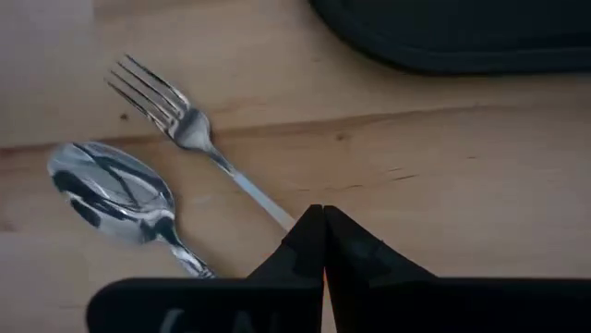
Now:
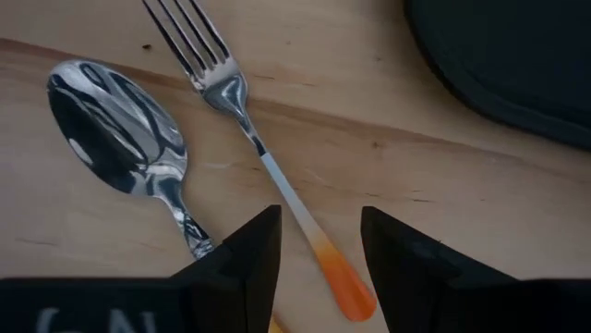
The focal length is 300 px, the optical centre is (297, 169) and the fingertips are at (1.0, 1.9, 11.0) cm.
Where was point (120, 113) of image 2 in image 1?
[111, 176]
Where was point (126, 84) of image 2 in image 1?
[108, 151]
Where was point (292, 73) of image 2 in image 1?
[244, 100]
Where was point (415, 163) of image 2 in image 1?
[384, 143]
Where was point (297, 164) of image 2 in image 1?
[272, 177]
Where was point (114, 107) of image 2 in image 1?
[104, 173]
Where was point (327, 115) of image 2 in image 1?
[285, 124]
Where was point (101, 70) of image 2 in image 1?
[86, 146]
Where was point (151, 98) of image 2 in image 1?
[132, 157]
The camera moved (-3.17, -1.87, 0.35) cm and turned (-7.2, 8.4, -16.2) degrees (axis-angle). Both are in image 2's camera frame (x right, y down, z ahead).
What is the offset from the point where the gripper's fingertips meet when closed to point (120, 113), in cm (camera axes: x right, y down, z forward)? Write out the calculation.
Same point in image 1: (111, 176)
Lens distortion: small
Without the rotation = (111, 176) rotated by (7.2, -8.4, 16.2) degrees = (52, 71)
Parallax in x = 52 - 120 = -68 px
Pixels from centre = 52 - 297 = -245 px
Depth = (focal length * move right - pixels from centre * move ahead) / parallax = (300 * (-3.17) - (-245) * 0.35) / (-68) = (-951 - (-85.75)) / (-68) = -865.25 / (-68) = 12.7 cm
Right of the camera = (x - centre x) * depth / focal length = (120 - 297) * 12.7 / 300 = -7.5 cm
Down from the camera = (y - centre y) * depth / focal length = (113 - 169) * 12.7 / 300 = -2.4 cm
Offset = (right, down, depth) - fingertips = (-7.5, -2.4, 12.7) - (1.0, 1.9, 11.0) = (-8.5, -4.3, 1.7) cm
Would closing now pinch that exact spot? no
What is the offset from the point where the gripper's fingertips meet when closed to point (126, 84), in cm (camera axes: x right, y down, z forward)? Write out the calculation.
Same point in image 1: (108, 151)
Lens distortion: small
Without the rotation = (108, 151) rotated by (7.2, -8.4, 16.2) degrees = (54, 42)
Parallax in x = 54 - 126 = -72 px
Pixels from centre = 54 - 297 = -243 px
Depth = (focal length * move right - pixels from centre * move ahead) / parallax = (300 * (-3.17) - (-243) * 0.35) / (-72) = (-951 - (-85.05)) / (-72) = -865.95 / (-72) = 12.0 cm
Right of the camera ≈ -7.0 cm
Down from the camera ≈ -3.4 cm
Offset = (right, down, depth) - fingertips = (-7.0, -3.4, 12.0) - (1.0, 1.9, 11.0) = (-8.0, -5.3, 1.0) cm
Would closing now pinch that exact spot? no
